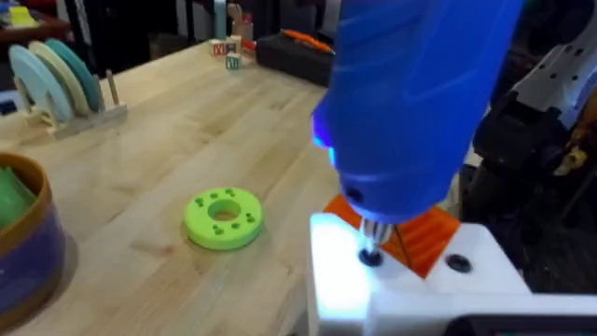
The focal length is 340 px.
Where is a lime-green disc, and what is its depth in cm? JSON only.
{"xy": [222, 213], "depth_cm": 40.9}
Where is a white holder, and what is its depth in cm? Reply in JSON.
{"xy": [86, 120], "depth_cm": 53.3}
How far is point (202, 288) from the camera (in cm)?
32.7
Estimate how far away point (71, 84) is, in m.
0.484
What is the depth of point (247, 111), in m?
0.647
